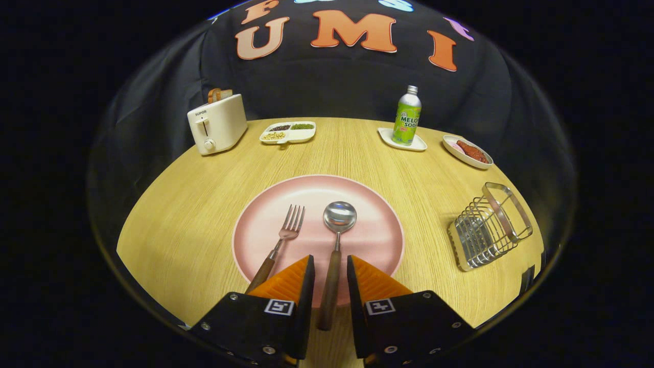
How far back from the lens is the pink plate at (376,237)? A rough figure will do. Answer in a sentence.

The depth at the pink plate at (376,237) is 8 inches.

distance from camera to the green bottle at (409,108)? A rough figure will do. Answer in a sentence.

From the viewpoint of this photo, the green bottle at (409,108) is 13 inches away.

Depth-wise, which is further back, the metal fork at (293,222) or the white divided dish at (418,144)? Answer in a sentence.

In terms of distance to the camera, between the metal fork at (293,222) and the white divided dish at (418,144) the larger belongs to the white divided dish.

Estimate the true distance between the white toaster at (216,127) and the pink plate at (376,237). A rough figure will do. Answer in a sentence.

The actual distance between the white toaster at (216,127) and the pink plate at (376,237) is close to 17 inches.

